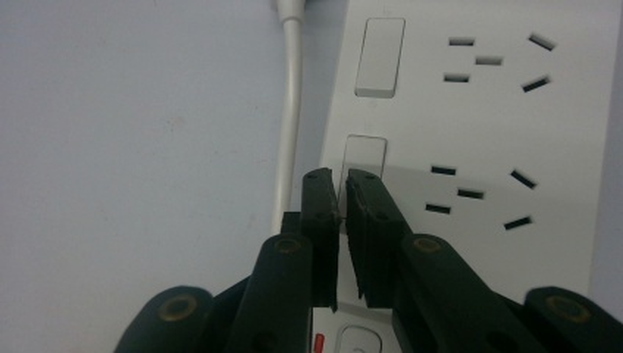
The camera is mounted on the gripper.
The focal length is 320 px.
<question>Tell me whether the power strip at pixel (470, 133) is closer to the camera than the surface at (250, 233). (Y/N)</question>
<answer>Y.</answer>
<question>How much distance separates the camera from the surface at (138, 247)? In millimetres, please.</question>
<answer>168 millimetres.</answer>
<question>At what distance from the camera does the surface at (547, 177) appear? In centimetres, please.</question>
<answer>10 centimetres.</answer>
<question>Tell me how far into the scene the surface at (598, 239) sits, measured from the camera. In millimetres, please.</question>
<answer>112 millimetres.</answer>
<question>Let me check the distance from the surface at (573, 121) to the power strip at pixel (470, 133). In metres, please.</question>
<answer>0.03 metres.</answer>
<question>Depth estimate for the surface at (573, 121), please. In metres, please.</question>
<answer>0.10 metres.</answer>
